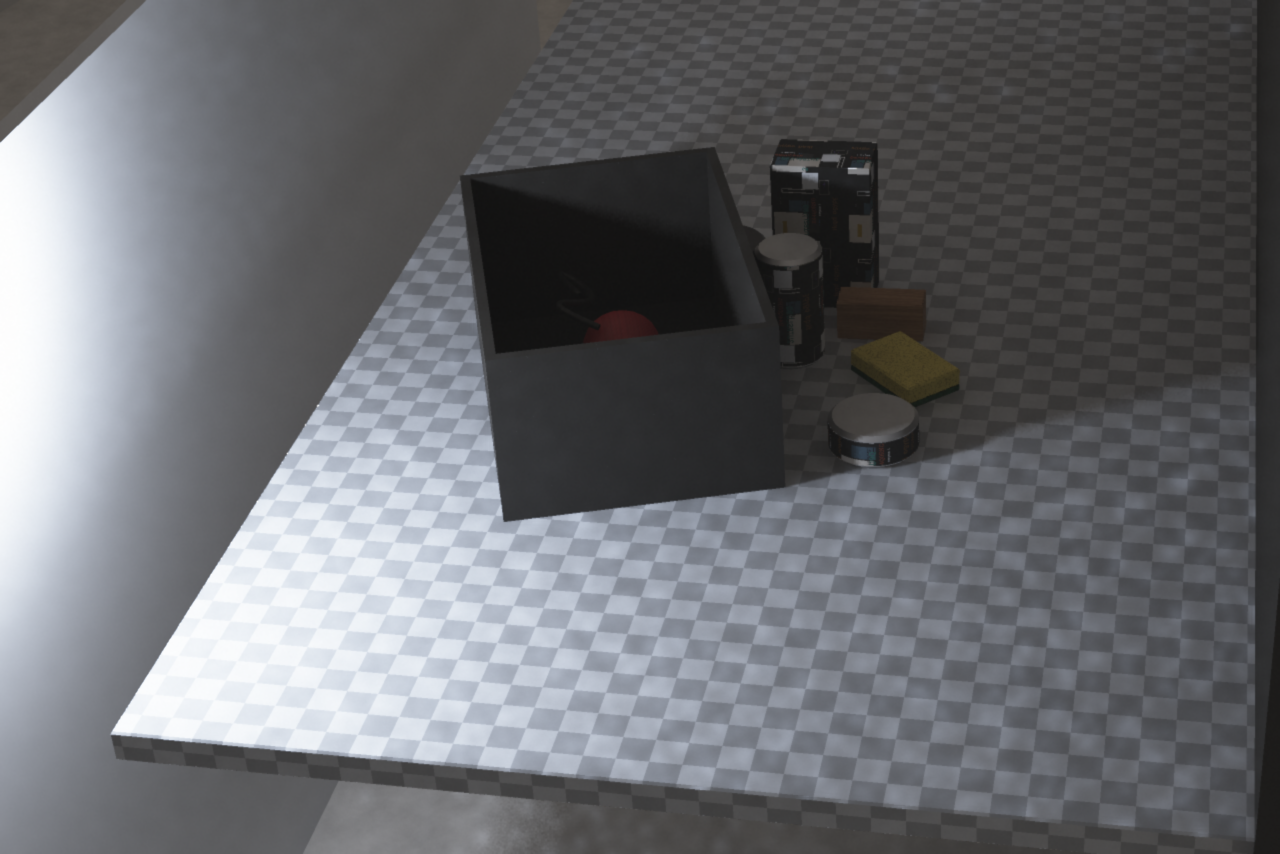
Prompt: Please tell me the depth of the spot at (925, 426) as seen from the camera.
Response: 2.25 m

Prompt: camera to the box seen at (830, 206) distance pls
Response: 2.40 m

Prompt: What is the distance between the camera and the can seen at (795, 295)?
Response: 2.31 m

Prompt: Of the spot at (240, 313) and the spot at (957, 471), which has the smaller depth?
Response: the spot at (957, 471)

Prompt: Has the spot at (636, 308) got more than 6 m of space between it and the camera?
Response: no

